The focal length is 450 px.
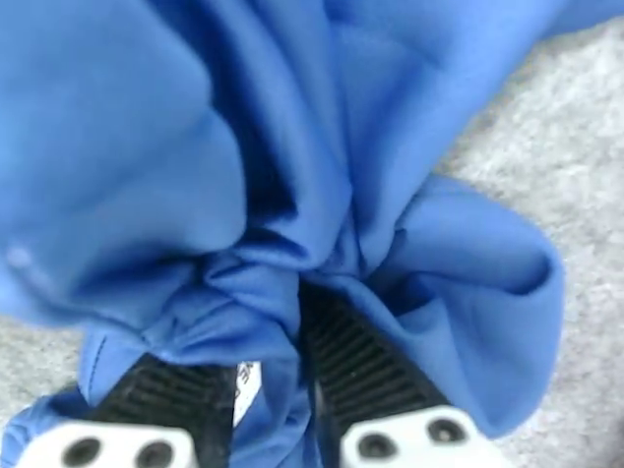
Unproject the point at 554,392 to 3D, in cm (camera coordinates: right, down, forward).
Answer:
(6.6, 4.4, 12.4)

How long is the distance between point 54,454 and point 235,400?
38 mm

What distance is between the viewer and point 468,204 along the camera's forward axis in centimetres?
9.9

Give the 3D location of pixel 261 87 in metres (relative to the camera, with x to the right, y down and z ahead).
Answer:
(-0.010, -0.028, 0.086)

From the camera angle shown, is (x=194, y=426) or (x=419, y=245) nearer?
(x=194, y=426)

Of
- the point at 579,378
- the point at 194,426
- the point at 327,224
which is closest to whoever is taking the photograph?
the point at 194,426

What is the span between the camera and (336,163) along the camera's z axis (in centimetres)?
9.9

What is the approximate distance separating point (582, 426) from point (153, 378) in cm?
12.1

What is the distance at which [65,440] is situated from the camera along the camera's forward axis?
0.072 meters

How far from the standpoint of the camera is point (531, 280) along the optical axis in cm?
10.3

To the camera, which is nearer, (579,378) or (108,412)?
(108,412)

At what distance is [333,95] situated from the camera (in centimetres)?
9.5

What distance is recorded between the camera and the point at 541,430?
0.438 ft

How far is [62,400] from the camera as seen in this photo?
0.146 metres

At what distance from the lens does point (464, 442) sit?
0.245 ft

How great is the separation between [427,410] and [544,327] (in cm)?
4.3
